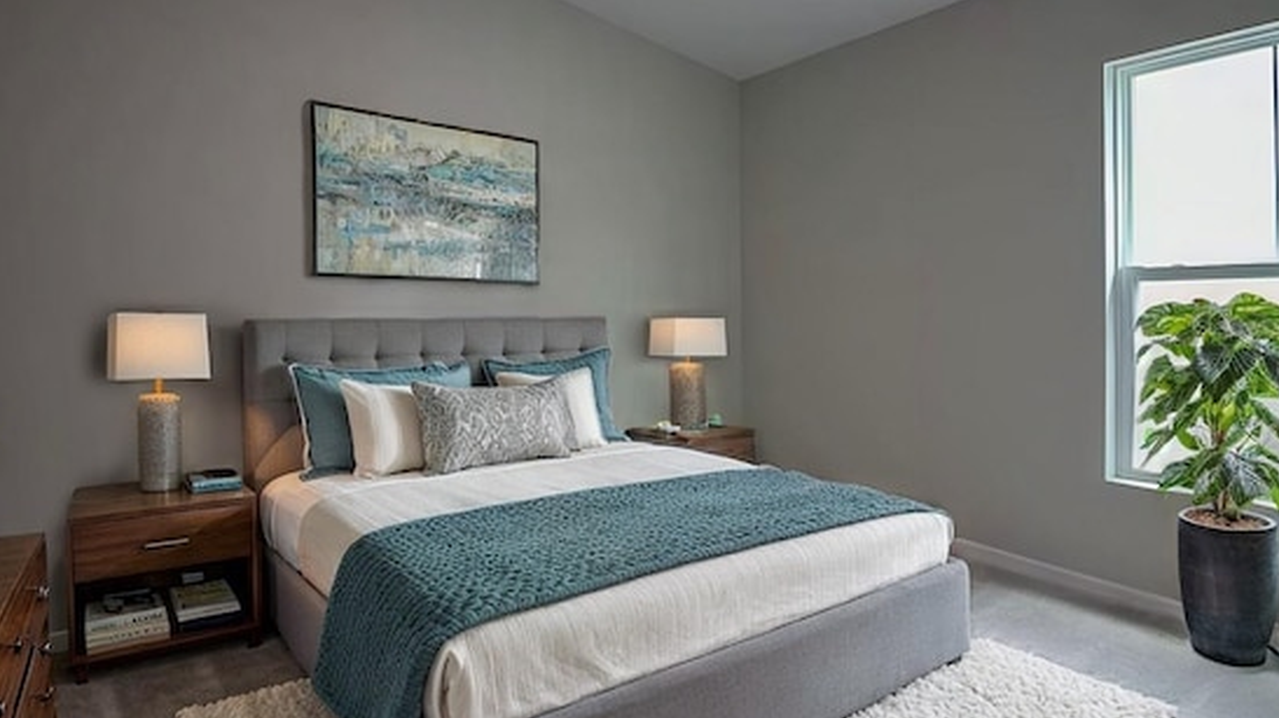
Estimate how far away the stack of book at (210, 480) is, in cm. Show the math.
Edge pixels: (185, 483), (242, 478)
Real span ≈ 22.3 cm
Apparent span = sqrt((242 - 185)^2 + (483 - 478)^2) = 57 px
Focal length ≈ 710 px
Depth = focal length * real span / apparent span = 710 * 22.3 / 57 = 277.8 cm
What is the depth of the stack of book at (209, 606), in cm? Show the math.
Edge pixels: (171, 611), (239, 597)
Real span ≈ 26.6 cm
Apparent span = sqrt((239 - 171)^2 + (611 - 597)^2) = 69 px
Depth = focal length * real span / apparent span = 710 * 26.6 / 69 = 273.7 cm
